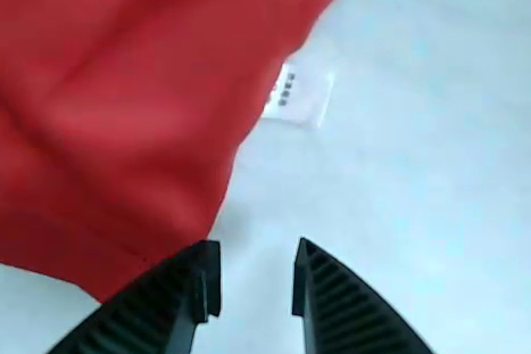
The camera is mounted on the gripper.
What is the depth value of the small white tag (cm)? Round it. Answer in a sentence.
The depth is 12 centimeters.
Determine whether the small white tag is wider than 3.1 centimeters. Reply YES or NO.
NO.
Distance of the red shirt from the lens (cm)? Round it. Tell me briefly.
Roughly 12 centimeters from the viewpoint.
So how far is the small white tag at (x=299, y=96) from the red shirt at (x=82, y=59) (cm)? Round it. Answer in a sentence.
I'd say 5 centimeters.
